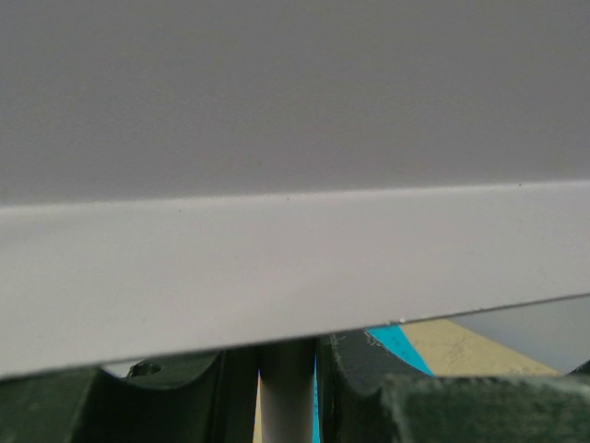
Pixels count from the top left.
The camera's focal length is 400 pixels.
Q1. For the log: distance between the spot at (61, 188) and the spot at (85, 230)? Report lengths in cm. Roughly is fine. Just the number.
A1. 1

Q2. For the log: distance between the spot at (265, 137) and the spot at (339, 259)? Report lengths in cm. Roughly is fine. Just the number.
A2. 3

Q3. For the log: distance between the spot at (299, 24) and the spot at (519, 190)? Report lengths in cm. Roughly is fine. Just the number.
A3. 6

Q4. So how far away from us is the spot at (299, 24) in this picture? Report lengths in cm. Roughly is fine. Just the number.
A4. 8

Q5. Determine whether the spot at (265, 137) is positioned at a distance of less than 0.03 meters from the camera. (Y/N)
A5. N

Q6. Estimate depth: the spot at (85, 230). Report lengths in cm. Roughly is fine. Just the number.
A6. 7

